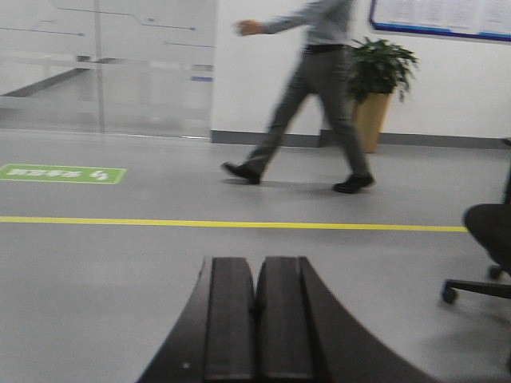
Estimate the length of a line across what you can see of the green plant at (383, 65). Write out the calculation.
Actual size ≈ 44.8 cm
Edges: (381, 92), (386, 40)
Size in pixels = √((386 − 381)² + (92 − 40)²) = 52 px
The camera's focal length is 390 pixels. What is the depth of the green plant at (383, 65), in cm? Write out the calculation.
Distance = focal length × actual size / size in pixels = 390 × 44.8 / 52 = 336.0 cm
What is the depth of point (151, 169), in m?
2.67
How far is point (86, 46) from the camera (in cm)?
308.2
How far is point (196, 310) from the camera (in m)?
0.10
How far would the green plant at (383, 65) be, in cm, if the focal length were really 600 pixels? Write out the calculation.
Distance = focal length × actual size / size in pixels = 600 × 44.8 / 52 = 516.9 cm
